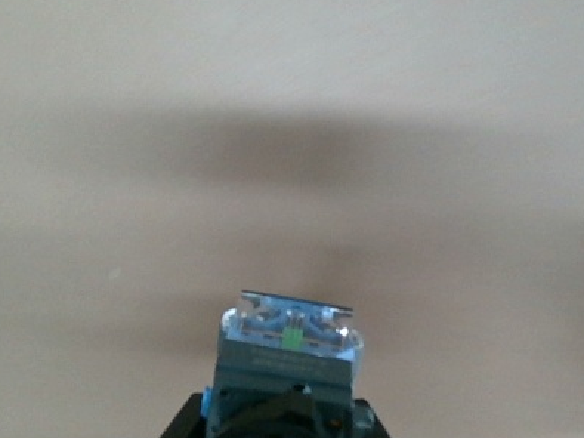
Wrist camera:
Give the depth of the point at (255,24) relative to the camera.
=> about 24.5 cm
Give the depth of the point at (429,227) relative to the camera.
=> about 26.2 cm
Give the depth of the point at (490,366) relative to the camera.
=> about 27.6 cm
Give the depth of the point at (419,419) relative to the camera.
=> about 28.3 cm
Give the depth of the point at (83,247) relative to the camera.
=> about 26.8 cm
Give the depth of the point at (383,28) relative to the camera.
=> about 24.3 cm
